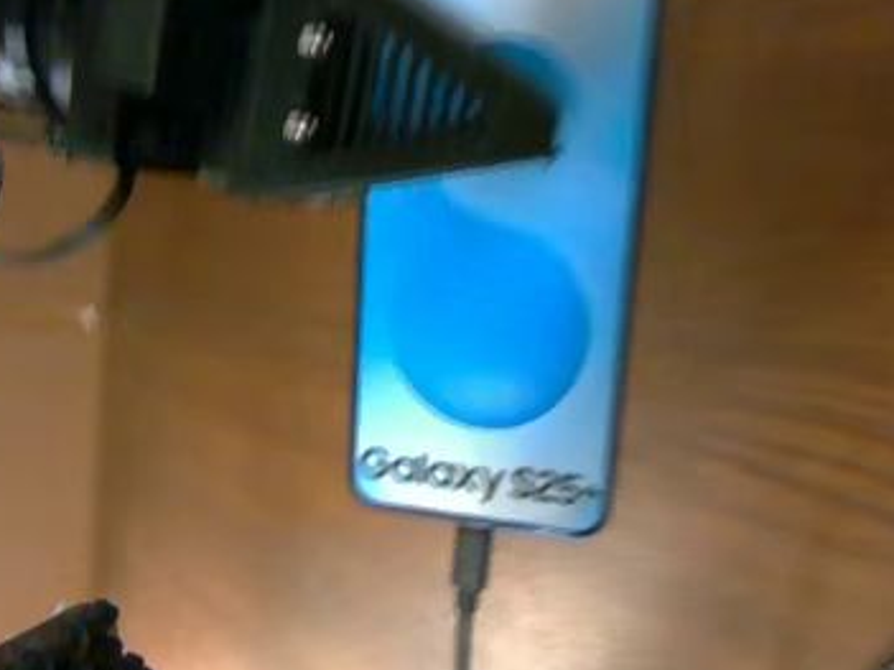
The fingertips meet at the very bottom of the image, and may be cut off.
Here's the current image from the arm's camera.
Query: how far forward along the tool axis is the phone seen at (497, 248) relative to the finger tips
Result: Close to 13.5 cm.
